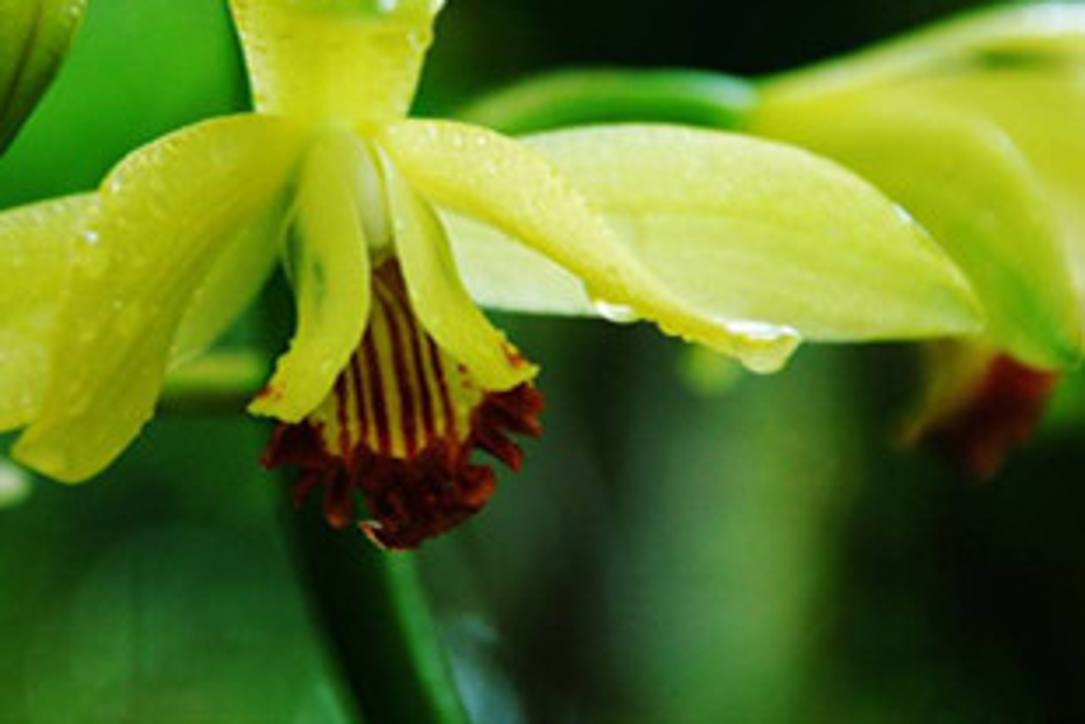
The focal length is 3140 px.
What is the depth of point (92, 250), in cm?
13.5
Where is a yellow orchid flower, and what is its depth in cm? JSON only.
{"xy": [351, 271], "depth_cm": 14.2}
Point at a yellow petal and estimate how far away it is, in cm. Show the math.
Position in the image: (764, 232)
Edge pixels: (526, 138), (978, 320)
Apparent size = √((978 - 526)² + (320 - 138)²) = 487 px
Real size ≈ 2.3 cm
Distance = focal length · real size / apparent size = 3140 · 2.3 / 487 = 14.8 cm
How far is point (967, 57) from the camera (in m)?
0.170
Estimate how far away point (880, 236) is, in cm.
14.4
